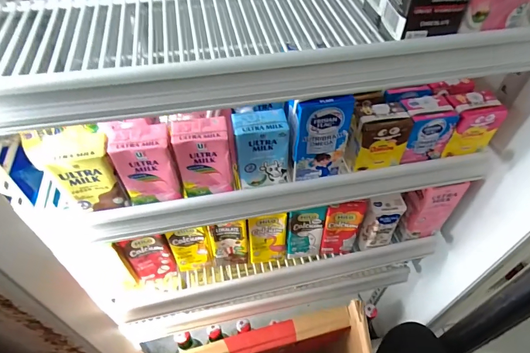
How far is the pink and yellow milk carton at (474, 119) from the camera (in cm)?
38.7
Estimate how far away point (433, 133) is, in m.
0.364
